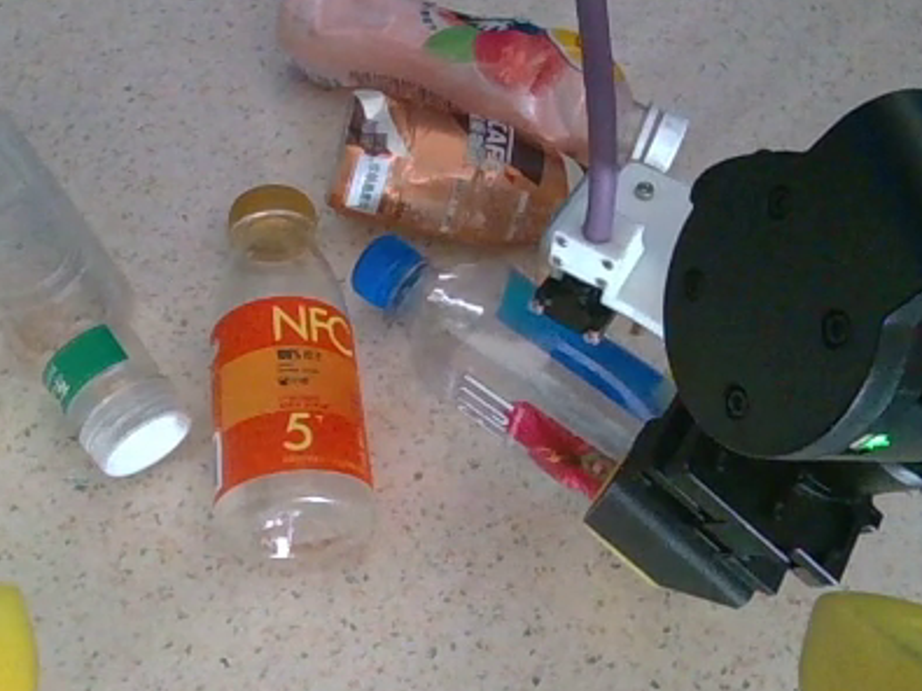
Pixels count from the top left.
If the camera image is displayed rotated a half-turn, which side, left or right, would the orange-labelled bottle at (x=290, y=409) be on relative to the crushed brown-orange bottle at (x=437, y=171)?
right

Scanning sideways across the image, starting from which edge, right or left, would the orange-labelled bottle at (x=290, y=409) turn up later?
right

